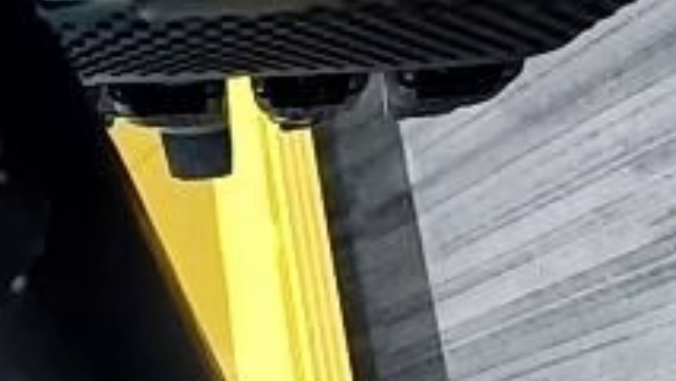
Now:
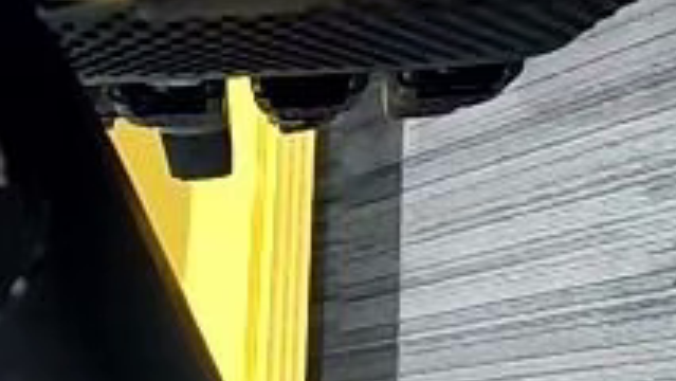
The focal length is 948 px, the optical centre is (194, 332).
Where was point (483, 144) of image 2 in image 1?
[481, 156]
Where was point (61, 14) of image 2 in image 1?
on the gripper
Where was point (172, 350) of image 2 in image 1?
on the gripper
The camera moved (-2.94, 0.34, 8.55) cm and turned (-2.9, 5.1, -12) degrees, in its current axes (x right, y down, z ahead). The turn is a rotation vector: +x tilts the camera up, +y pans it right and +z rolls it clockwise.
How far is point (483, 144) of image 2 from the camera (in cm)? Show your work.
Match in image 1: (481, 156)
Lens distortion: small
Corrected for the turn = (481, 156) rotated by (2.9, -5.1, 12) degrees = (428, 165)
Parallax in x = 428 - 483 = -55 px
Pixels from centre = 428 - 194 = 234 px
Depth = (focal length × move right - pixels from centre × move ahead) / parallax = (948 × (-2.94) - 234 × 8.55) / (-55) = (-2787.12 - 2000.7) / (-55) = -4787.82 / (-55) = 87.1 cm
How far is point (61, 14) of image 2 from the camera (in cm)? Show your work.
Match in image 1: it moves with the camera, so can't triangulate
Depth by eye ≈ 6.3 cm
